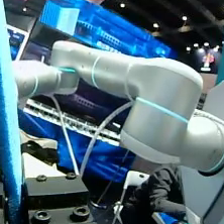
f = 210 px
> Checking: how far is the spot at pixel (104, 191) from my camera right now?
270.8 centimetres
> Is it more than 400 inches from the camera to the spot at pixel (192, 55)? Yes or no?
no
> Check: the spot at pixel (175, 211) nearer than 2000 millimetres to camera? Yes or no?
yes
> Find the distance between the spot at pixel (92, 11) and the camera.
227.9 centimetres
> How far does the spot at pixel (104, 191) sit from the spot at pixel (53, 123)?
115.9 centimetres
